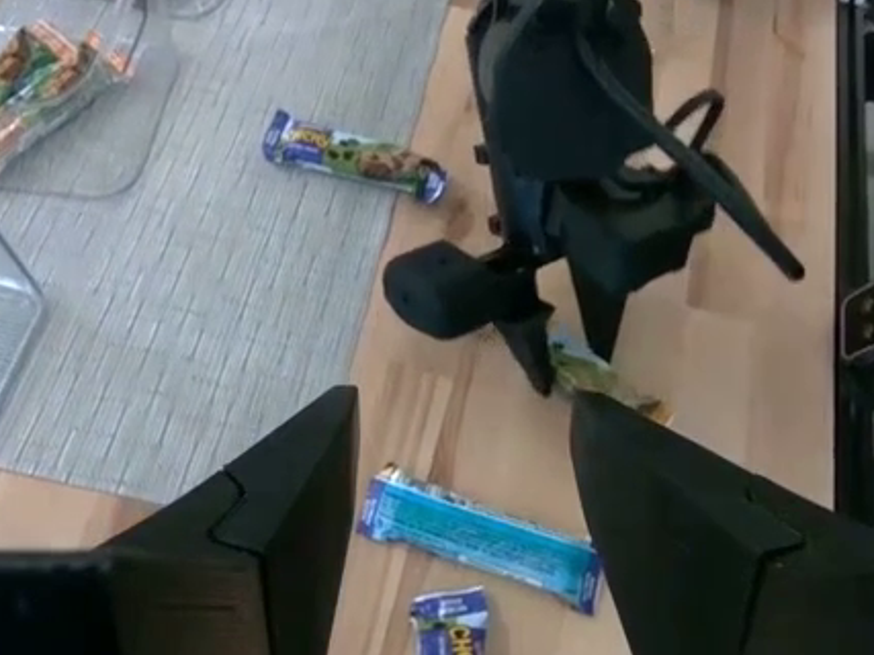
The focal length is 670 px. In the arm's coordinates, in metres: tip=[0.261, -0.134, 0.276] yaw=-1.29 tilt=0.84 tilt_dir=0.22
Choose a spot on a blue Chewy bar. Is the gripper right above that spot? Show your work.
Blue Chewy bar: pixel (449, 613)
Going straight down, the gripper lands at: (403, 591)
Gap right in the image ≈ 0.024 m
Gap up in the image ≈ -0.011 m
Image right, in the arm's axes = (cos(yaw), sin(yaw)) = (cos(-1.29), sin(-1.29)) = (0.277, -0.961)
Image up, in the arm's axes = (-sin(yaw), cos(yaw)) = (0.961, 0.277)
Move = gap right × image right + gap up × image up = 0.024 × (0.277, -0.961) + (-0.011) × (0.961, 0.277) = (-0.004, -0.026) m
Goal = tip + move = (0.261, -0.134) + (-0.004, -0.026) = (0.257, -0.160) m
Length of the move = √((-0.004)² + (-0.026)²) = 0.026 m
Lined up (within 0.02 m)? 0.026 ≥ 0.02, so no
